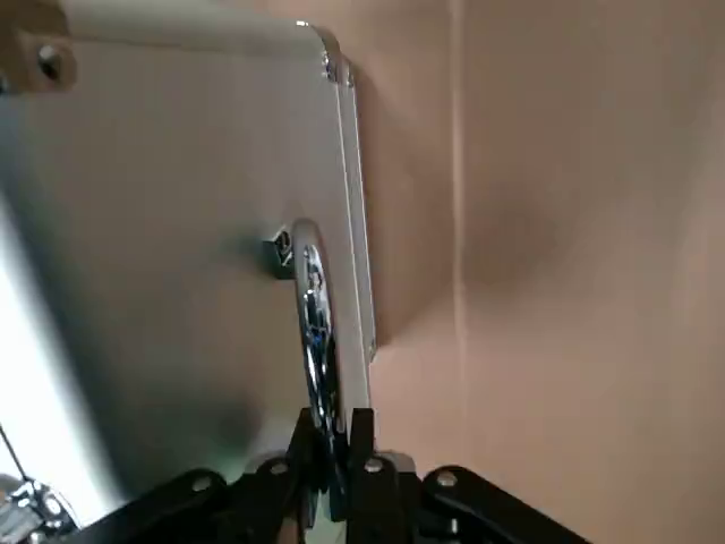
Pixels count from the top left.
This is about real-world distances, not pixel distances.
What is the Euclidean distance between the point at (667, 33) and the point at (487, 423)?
12.2 inches
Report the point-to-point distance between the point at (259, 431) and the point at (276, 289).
2.1 inches
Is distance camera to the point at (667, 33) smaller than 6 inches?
no
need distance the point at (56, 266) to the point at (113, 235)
0.6 inches
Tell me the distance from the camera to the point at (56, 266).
3.5 inches
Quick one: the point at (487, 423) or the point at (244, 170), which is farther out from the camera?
the point at (487, 423)
